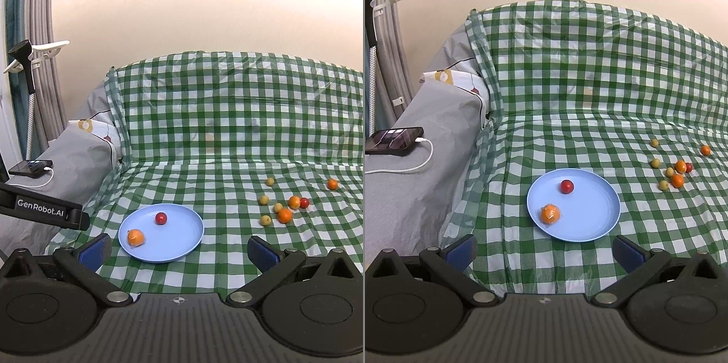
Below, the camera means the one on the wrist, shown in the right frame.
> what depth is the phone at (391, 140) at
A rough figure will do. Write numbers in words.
Three hundred twenty millimetres.
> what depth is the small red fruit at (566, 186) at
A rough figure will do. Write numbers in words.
Four hundred fifty-six millimetres.
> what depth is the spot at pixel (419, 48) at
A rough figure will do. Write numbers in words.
Seven hundred two millimetres.
